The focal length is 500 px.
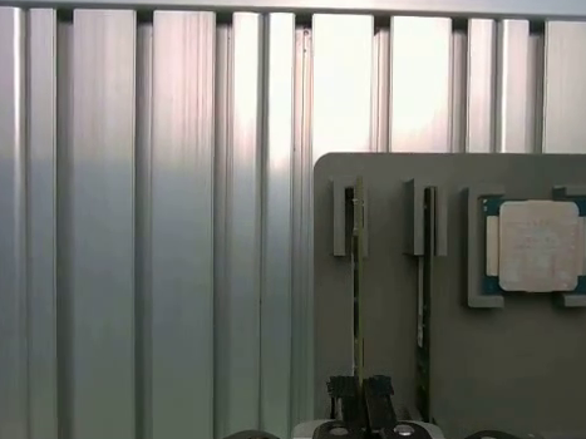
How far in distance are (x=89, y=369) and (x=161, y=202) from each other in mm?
93

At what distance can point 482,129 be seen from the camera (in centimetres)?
24.9

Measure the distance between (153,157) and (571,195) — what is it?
20.7 cm

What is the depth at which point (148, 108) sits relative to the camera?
0.853ft

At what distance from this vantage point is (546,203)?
0.735 feet

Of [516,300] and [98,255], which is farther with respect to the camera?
[98,255]

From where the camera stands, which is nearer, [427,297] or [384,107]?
[427,297]

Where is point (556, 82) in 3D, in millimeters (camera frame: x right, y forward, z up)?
(136, 247, 71)

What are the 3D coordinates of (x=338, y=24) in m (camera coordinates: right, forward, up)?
(0.023, 0.254, 0.099)

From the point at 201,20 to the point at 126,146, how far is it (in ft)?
0.242

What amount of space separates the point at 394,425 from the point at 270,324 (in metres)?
0.145

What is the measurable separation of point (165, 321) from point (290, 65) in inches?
5.71

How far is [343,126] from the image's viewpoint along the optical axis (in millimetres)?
253

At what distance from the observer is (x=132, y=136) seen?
0.848ft

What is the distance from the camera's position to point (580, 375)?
234 millimetres

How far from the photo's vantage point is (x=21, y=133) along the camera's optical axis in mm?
262

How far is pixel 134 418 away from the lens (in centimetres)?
25.4

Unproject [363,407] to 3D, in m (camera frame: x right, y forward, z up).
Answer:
(0.019, 0.131, -0.051)

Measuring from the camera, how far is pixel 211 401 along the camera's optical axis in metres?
0.251
